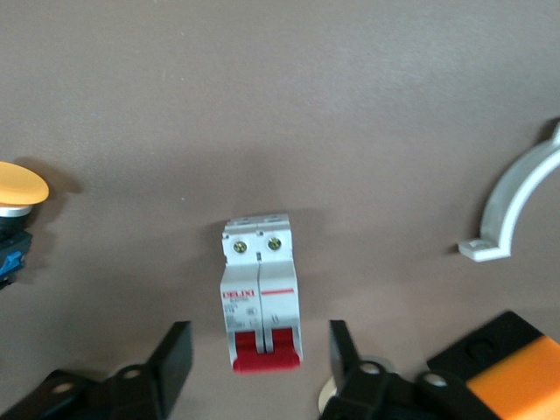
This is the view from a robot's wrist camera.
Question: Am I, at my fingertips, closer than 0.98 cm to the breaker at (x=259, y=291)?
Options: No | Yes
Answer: No

